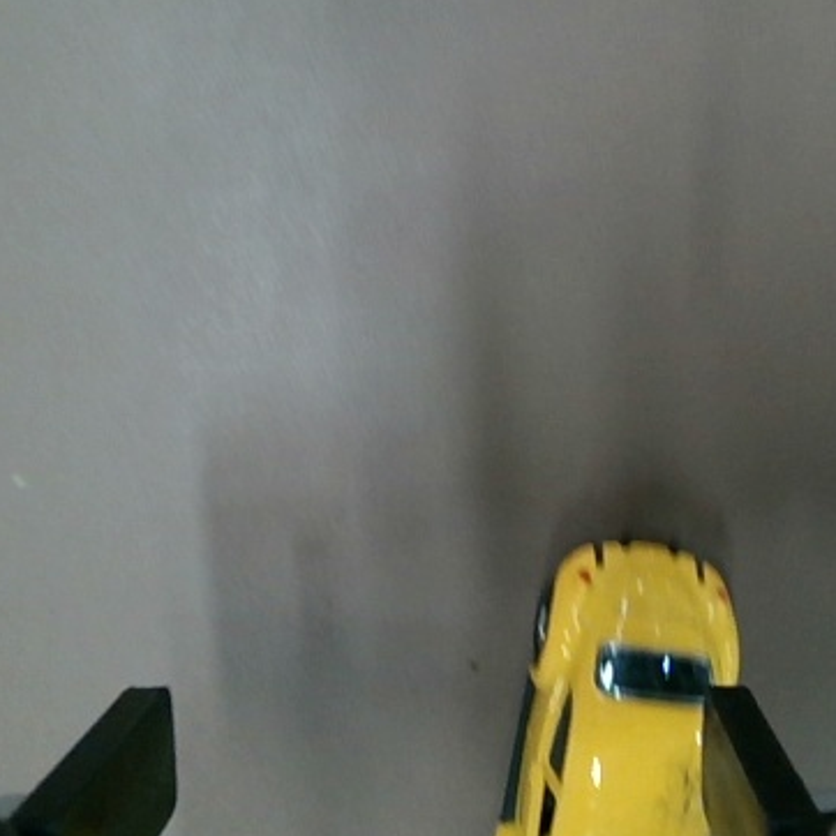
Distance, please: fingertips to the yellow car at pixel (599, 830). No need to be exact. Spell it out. Five centimetres.
